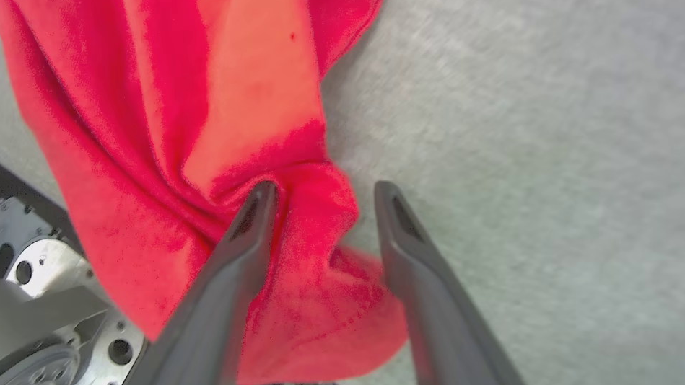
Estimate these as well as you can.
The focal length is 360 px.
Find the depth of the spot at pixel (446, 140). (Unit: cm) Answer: 11.6cm
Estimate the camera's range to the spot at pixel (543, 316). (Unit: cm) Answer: 11.0cm
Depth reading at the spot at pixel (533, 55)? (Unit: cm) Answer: 10.5cm
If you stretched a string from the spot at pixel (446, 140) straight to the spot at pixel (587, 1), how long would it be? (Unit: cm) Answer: 5.7cm
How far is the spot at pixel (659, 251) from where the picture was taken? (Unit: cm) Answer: 10.7cm
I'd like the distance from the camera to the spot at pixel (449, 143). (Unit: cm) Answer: 11.6cm
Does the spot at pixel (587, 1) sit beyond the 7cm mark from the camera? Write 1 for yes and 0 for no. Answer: 1
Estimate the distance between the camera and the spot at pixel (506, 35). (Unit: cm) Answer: 10.6cm
